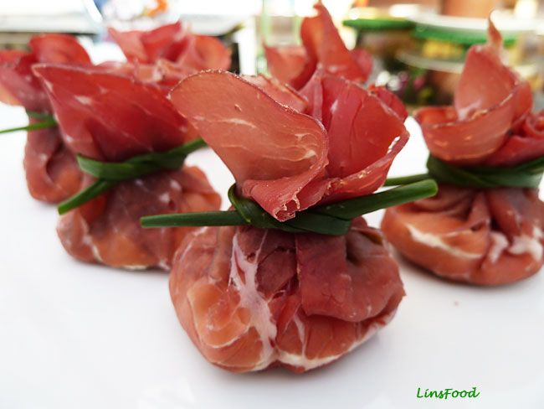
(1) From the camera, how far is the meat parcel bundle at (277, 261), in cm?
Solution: about 19.6cm
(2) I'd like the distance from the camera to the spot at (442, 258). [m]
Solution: about 0.233m
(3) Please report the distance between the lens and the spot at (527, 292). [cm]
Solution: about 23.4cm
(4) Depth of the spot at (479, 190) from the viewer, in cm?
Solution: about 23.9cm
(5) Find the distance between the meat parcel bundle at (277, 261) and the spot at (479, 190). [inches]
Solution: about 3.1in
